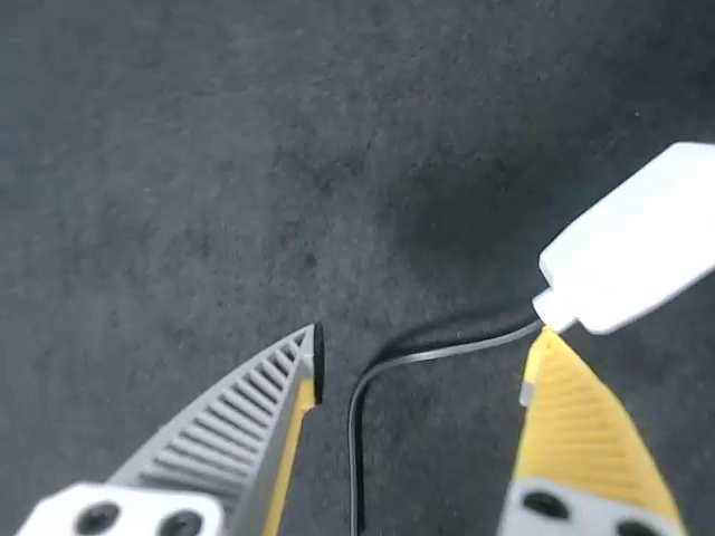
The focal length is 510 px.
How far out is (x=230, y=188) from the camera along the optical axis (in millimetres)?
160

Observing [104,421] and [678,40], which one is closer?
[678,40]

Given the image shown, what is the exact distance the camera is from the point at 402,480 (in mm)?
183

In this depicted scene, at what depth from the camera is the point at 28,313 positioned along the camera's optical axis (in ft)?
0.62

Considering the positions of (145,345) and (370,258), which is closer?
(370,258)

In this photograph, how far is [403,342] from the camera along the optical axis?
0.544ft

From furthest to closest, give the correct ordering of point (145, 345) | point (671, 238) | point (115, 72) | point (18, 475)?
1. point (18, 475)
2. point (145, 345)
3. point (115, 72)
4. point (671, 238)

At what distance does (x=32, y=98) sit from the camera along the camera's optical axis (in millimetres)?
163

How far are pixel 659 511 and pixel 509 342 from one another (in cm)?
8.6

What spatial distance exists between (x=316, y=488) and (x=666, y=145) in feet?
0.54

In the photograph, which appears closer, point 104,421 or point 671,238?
point 671,238

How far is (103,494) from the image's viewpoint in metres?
0.07

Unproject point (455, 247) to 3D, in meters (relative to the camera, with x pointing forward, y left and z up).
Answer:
(0.153, -0.033, 0.004)

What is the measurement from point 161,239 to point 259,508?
110mm

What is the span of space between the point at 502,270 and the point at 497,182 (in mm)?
27

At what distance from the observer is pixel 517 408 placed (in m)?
0.17

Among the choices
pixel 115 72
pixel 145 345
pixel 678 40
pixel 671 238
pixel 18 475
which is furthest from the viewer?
pixel 18 475

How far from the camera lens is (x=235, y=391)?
10.2 cm

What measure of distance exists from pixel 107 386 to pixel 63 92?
108 mm

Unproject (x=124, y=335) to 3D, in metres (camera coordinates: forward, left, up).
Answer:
(0.186, 0.081, -0.027)

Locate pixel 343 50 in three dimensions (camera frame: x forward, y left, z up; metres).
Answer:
(0.142, 0.001, 0.059)

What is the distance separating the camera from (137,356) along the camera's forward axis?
18.9cm

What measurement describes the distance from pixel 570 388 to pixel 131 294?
14.3cm
